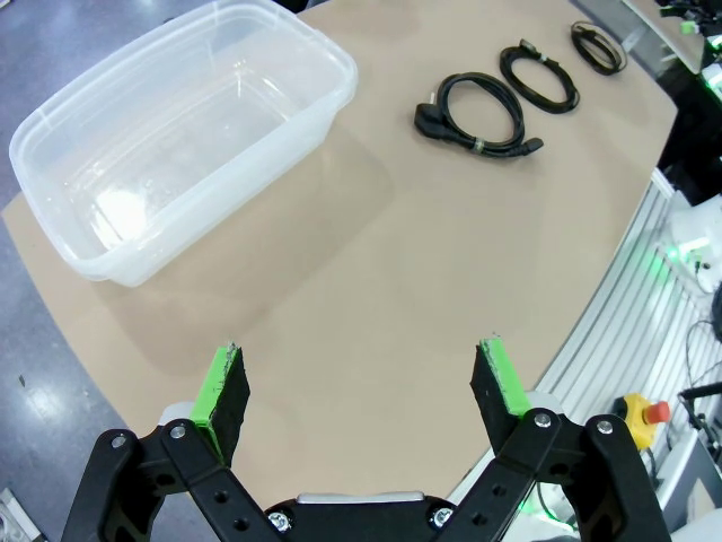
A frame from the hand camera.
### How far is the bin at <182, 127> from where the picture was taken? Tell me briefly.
The range from the camera to the bin at <182, 127> is 17.1 inches.

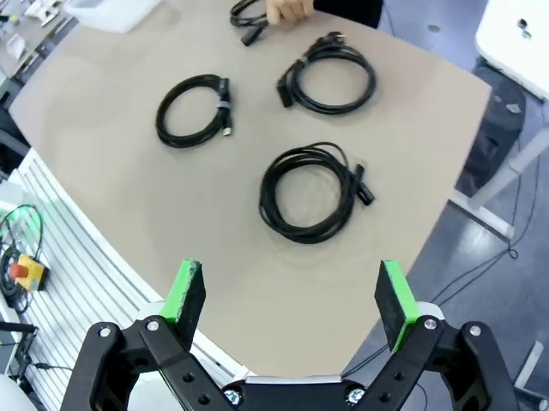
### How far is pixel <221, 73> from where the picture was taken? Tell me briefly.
The range from the camera to pixel <221, 73> is 21.0 inches.

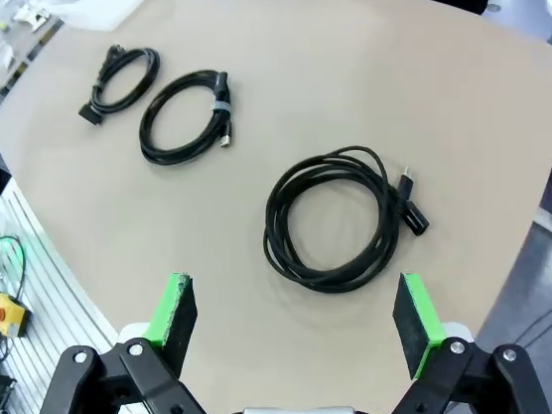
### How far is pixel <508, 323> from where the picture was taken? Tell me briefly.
The range from the camera to pixel <508, 323> is 37.4 inches.

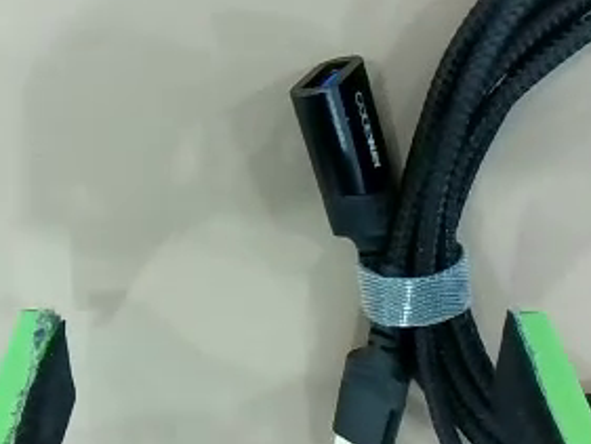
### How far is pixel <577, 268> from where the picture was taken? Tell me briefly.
The range from the camera to pixel <577, 268> is 6.3 inches.

